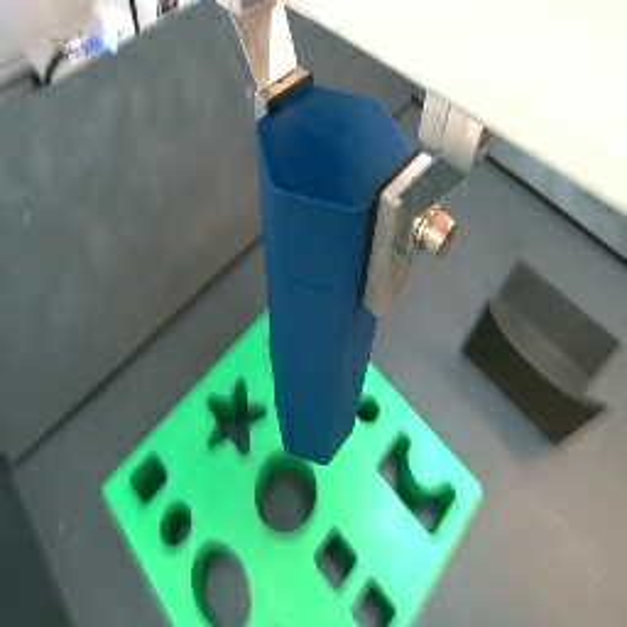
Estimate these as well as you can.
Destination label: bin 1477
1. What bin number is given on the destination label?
The bin number given is 1477.
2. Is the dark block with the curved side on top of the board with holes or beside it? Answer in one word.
Beside
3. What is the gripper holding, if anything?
It is holding a long blue block with flat sides.
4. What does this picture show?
A robot gripper holds a long blue block above a green board with shaped holes, while a dark curved-sided block lies on the grey surface nearby.
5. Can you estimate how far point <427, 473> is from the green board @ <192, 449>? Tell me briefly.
~199mm
